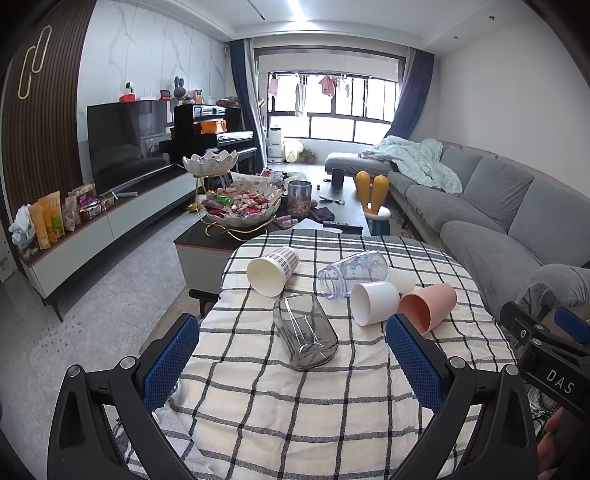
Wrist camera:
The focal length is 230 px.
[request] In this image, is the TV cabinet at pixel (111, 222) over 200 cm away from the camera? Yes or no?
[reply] no
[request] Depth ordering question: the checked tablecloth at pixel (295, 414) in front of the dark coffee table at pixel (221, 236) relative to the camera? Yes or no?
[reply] yes
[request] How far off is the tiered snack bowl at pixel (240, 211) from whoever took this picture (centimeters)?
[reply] 75.3 cm or so.
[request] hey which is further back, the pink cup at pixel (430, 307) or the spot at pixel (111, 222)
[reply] That would be the spot at pixel (111, 222).
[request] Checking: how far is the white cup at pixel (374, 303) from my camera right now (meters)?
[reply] I'd say 0.316 m.
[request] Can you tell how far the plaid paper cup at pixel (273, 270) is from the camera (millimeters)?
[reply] I'd estimate 378 mm.
